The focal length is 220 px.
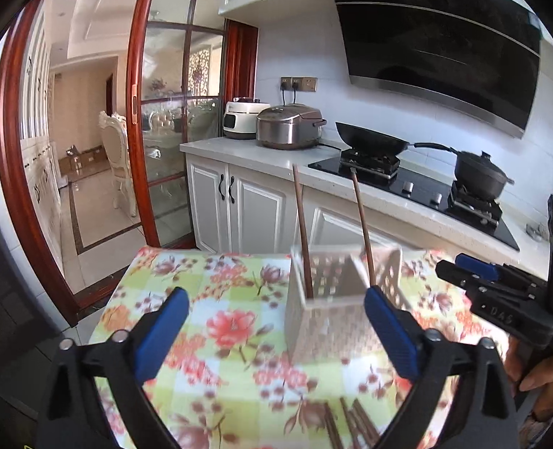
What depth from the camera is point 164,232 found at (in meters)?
1.396

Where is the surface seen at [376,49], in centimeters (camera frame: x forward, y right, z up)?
(66.7, 42.8, 75.7)

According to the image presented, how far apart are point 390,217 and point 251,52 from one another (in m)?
1.419

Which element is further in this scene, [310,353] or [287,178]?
[287,178]

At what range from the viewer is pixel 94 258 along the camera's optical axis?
4.520ft

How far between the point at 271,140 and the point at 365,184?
52.5 cm

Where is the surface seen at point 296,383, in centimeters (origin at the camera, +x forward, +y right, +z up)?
(23.8, 2.6, -20.7)

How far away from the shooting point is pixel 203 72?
1.162 m

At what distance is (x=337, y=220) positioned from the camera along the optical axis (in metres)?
0.712

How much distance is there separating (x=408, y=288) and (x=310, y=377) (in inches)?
11.22

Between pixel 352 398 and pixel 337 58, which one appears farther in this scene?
pixel 337 58

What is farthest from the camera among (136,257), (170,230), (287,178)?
(170,230)

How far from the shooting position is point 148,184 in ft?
3.836

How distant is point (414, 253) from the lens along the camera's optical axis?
0.501 m

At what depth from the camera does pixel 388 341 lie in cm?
8.0

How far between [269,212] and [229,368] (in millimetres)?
692

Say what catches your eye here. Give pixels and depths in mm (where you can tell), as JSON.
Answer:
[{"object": "red-framed glass door", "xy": [162, 134]}, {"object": "floral tablecloth", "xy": [213, 316], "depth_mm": 326}, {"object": "white perforated utensil holder", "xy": [336, 301], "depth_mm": 189}, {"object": "white kitchen counter", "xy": [263, 160], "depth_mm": 825}]

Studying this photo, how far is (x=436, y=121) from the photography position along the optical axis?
0.788 meters
